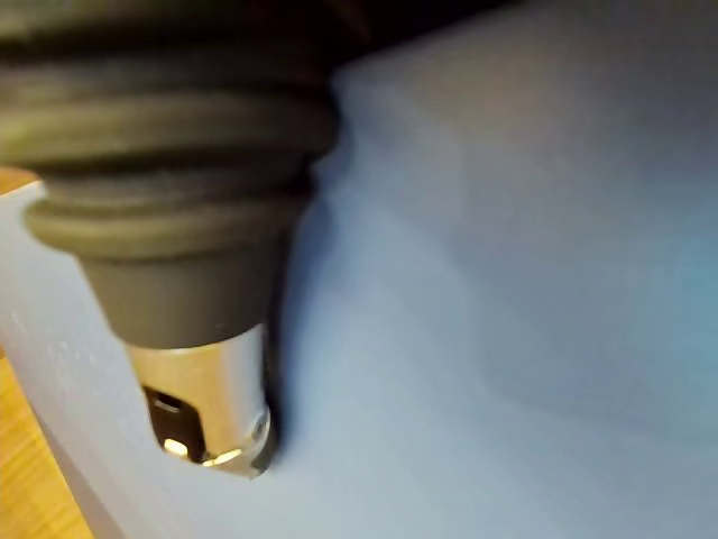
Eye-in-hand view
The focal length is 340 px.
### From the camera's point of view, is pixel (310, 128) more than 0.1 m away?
no

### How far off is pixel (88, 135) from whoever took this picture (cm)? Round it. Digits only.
6

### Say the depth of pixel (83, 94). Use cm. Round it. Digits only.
6

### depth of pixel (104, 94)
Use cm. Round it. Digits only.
6

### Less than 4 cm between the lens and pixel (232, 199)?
no

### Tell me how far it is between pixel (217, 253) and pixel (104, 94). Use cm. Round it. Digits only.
4

